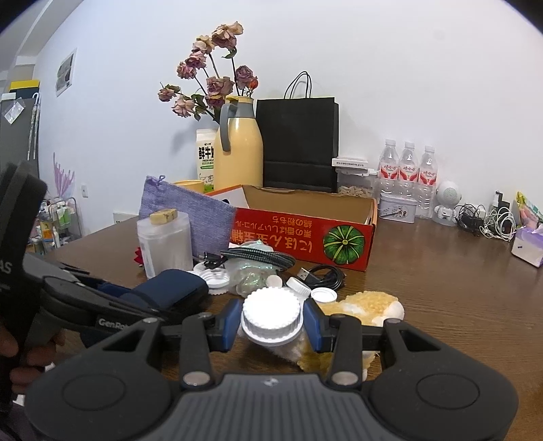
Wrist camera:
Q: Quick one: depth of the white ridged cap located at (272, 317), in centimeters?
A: Approx. 13.8 cm.
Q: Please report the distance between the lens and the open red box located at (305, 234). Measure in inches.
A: Approx. 14.1 in.
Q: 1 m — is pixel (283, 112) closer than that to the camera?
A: Yes.
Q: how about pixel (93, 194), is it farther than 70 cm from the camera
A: Yes.
